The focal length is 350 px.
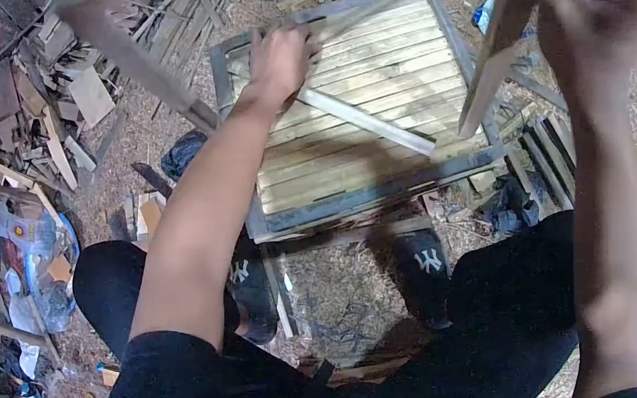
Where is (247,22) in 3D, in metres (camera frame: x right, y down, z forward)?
(-0.229, -0.540, 0.966)

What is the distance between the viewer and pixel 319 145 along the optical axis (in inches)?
19.83

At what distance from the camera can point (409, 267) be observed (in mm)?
745

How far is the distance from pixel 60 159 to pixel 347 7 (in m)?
1.132

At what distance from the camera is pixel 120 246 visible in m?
0.427

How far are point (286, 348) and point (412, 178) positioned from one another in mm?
555

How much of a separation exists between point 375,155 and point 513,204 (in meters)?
0.414

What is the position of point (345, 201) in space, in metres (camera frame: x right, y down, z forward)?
(0.038, 0.004, 0.490)

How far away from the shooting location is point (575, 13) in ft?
0.395

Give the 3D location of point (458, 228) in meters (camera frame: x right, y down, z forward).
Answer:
(0.325, 0.074, 0.767)

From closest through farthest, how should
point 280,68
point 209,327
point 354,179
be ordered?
point 209,327 < point 280,68 < point 354,179

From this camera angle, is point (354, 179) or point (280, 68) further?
point (354, 179)

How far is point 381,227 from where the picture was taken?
78.3 centimetres

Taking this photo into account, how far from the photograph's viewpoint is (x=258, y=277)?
0.787m

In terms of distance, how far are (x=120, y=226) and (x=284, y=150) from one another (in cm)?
74.7

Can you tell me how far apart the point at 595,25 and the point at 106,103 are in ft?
4.214

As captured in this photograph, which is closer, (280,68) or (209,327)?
(209,327)

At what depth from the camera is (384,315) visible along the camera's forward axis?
29.82 inches

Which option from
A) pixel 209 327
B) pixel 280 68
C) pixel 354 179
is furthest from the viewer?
pixel 354 179

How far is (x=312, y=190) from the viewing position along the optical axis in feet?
1.639

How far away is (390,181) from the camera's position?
1.589 feet

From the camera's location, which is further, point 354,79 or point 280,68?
point 354,79

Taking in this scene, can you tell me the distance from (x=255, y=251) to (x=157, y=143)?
0.476 m
